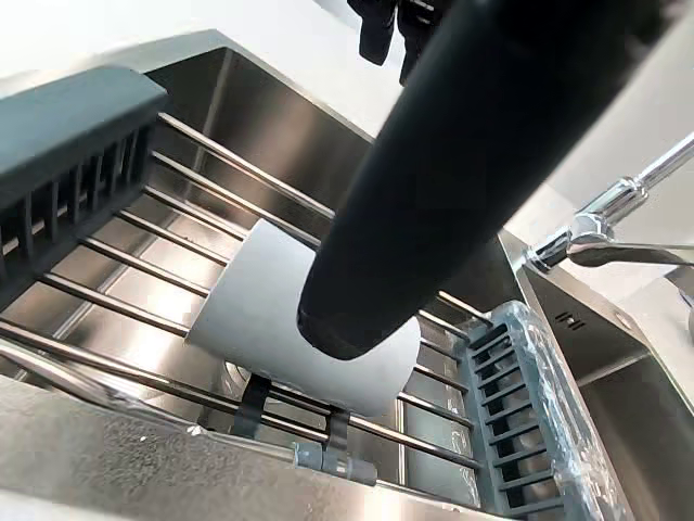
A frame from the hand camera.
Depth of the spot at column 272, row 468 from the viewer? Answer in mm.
70 mm.
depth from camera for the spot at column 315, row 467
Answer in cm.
7.8 cm.
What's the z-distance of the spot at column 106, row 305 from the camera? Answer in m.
0.101 m.
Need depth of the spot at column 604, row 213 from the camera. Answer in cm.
39.6 cm.
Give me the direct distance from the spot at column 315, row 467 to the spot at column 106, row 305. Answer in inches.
3.2 in.
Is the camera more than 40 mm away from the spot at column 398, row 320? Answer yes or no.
Yes.
